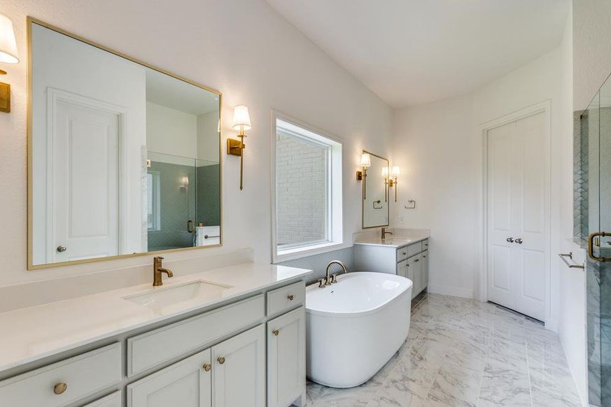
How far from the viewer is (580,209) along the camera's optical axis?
227 cm

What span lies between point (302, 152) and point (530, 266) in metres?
2.99

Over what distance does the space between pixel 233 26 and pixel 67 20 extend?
1.05 metres

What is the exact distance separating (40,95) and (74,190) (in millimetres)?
410

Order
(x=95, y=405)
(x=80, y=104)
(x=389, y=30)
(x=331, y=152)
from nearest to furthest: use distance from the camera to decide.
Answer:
(x=95, y=405)
(x=80, y=104)
(x=389, y=30)
(x=331, y=152)

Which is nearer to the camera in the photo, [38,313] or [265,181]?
[38,313]

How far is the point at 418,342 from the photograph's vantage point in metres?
2.85

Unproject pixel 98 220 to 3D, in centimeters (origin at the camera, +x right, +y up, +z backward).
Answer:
(-100, -8, -141)

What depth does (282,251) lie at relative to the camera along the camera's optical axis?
2.69 metres

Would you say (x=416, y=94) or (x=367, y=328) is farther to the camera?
(x=416, y=94)

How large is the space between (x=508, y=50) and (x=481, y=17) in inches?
32.8

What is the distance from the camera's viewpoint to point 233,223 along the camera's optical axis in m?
2.09

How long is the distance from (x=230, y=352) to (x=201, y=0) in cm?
207

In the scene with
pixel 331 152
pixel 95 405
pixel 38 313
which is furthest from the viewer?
pixel 331 152

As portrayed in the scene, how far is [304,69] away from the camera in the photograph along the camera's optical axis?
281 cm

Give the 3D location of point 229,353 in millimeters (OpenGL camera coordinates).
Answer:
(-357, -707, -1386)

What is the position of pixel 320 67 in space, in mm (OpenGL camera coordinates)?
(159, 1402, -3053)

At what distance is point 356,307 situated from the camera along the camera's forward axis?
2972 mm

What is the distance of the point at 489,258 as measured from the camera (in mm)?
4014

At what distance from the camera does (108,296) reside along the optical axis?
1.33m

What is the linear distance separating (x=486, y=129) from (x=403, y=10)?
7.70 ft

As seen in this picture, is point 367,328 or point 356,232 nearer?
point 367,328

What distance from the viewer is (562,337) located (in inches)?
109
